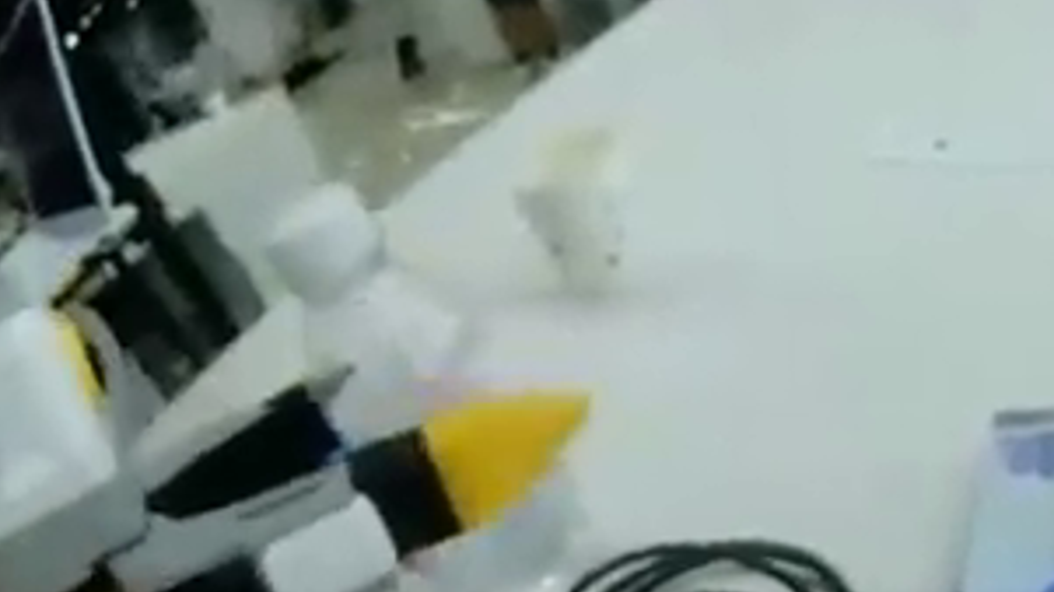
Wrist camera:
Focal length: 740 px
From the camera's view, to reach the bottle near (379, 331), which way must the cup travel horizontally? -> left
Does the bottle need to move down or up in the image so that it reaches the cup? -> up
Seen from the camera, does the bottle appear farther or closer than the cup? -> closer
Looking at the gripper camera image, is the cup wider than 3 centimetres? (Y/N) -> Y
